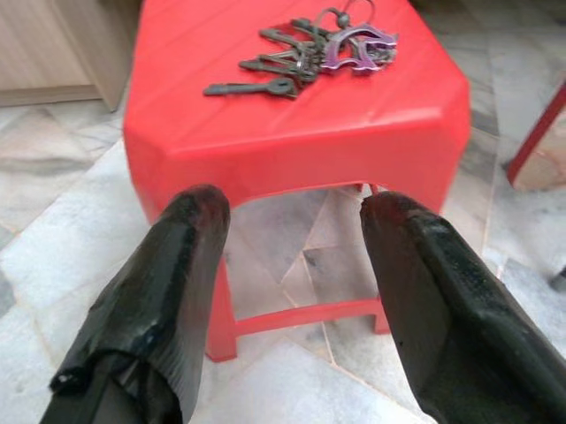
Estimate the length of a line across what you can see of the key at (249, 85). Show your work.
Actual size ≈ 6.3 cm
Opposite edges: (211, 85), (295, 87)
Size in the image = √((295 − 211)² + (87 − 85)²) = 84 px
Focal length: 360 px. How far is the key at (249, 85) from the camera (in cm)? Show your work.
Depth = focal length × actual size ÷ size in the image = 360 × 6.3 ÷ 84 = 27.0 cm
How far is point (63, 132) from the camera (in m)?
0.928
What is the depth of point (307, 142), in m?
0.251
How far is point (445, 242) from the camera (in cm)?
6.5
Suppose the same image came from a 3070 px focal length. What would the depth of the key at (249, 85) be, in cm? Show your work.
Depth = focal length × actual size ÷ size in the image = 3070 × 6.3 ÷ 84 = 230.2 cm
